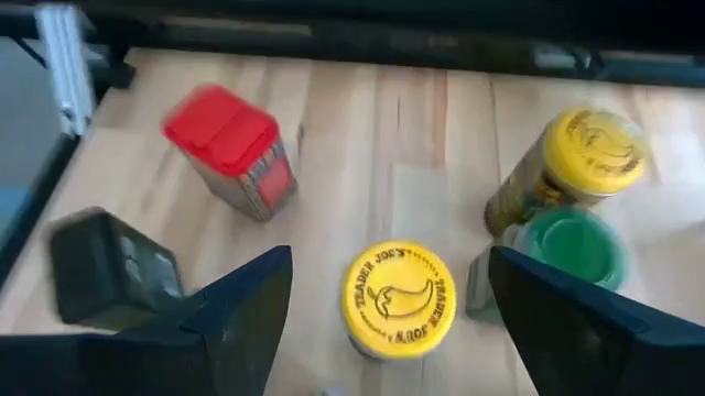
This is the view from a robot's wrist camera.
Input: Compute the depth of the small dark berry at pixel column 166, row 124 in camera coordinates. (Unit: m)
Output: Small dark berry not found
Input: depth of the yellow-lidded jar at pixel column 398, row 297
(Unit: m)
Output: About 0.142 m
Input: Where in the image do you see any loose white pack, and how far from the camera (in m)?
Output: No loose white pack visible
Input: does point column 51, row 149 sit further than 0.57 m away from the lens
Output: No
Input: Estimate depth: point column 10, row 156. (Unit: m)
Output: About 0.300 m
